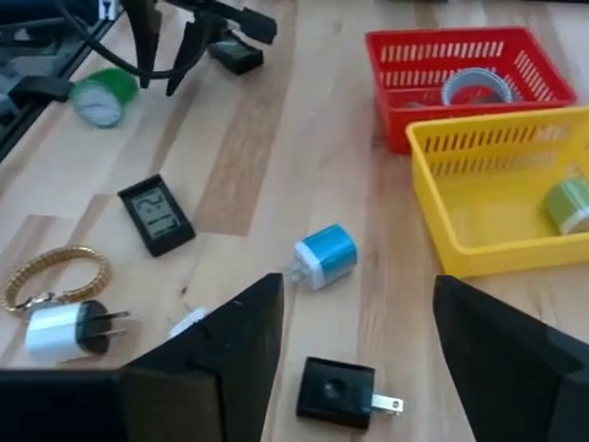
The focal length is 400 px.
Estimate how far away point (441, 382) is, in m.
0.238
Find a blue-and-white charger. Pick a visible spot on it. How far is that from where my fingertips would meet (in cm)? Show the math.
Where the fingertips would meet: at (360, 290), depth ~ 10.9 cm
Blue-and-white charger: at (327, 255), depth ~ 25.7 cm
Ahead = object depth - fingertip depth = 25.7 - 10.9 = 14.8 cm
Right of the fingertips ~ -0.7 cm
Down from the fingertips ~ 0.3 cm
Distance = sqrt(ahead**2 + right**2 + down**2) = sqrt(14.8**2 + (-0.7)**2 + 0.3**2) = 14.8 cm
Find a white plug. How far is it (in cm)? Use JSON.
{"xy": [64, 330], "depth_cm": 22.9}
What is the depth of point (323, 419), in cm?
20.4
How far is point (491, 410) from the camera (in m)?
0.077
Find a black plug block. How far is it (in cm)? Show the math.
Position in the image: (340, 393)
Edge pixels: (300, 385), (401, 405)
Span in pixels = sqrt((401 - 300)**2 + (405 - 385)**2) = 103 px
Physical span ~ 5.7 cm
Depth = focal length * physical span / span in pixels = 400 * 5.7 / 103 = 22.1 cm
